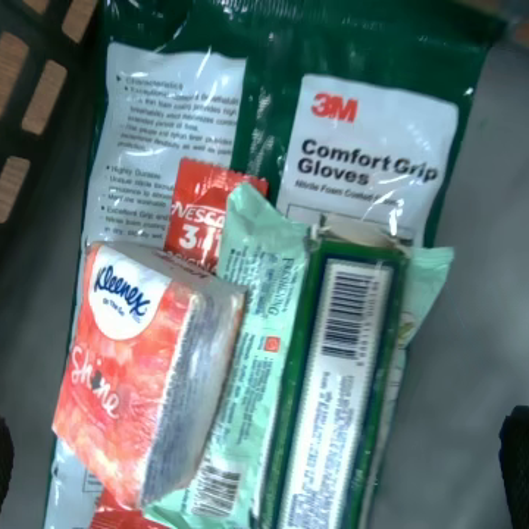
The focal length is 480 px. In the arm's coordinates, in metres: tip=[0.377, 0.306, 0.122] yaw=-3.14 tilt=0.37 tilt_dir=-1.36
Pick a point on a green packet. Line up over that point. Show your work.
Green packet: at (334, 388)
Going straight down, the gripper lands at: (270, 348)
Gap right in the picture ≈ 0.020 m
Gap up in the picture ≈ -0.004 m
Picture right, in the arm's axes = (cos(yaw), sin(yaw)) = (cos(-3.14), sin(-3.14)) = (-1.000, -0.002)
Picture up, in the arm's axes = (-sin(yaw), cos(yaw)) = (0.002, -1.000)
Move = gap right · picture right + gap up · picture up = 0.020 · (-1.000, -0.002) + (-0.004) · (0.002, -1.000) = (-0.020, 0.004) m
Goal = tip + move = (0.377, 0.306) + (-0.020, 0.004) = (0.357, 0.310) m
Distance to move = √((-0.020)² + 0.004²) = 0.02040 m
Lined up before the move (within 0.02 m)? 0.02040 ≥ 0.02, so no
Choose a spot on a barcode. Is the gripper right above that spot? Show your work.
Barcode: at (216, 491)
Going straight down, the gripper lands at: (270, 348)
Gap right in the picture ≈ -0.018 m
Gap up in the picture ≈ -0.053 m
Picture right, in the arm's axes = (cos(yaw), sin(yaw)) = (cos(-3.14), sin(-3.14)) = (-1.000, -0.002)
Picture up, in the arm's axes = (-sin(yaw), cos(yaw)) = (0.002, -1.000)
Move = gap right · picture right + gap up · picture up = -0.018 · (-1.000, -0.002) + (-0.053) · (0.002, -1.000) = (0.018, 0.053) m
Goal = tip + move = (0.377, 0.306) + (0.018, 0.053) = (0.395, 0.359) m
Distance to move = √(0.018² + 0.053²) = 0.056 m
Lined up (within 0.02 m)? 0.056 ≥ 0.02, so no
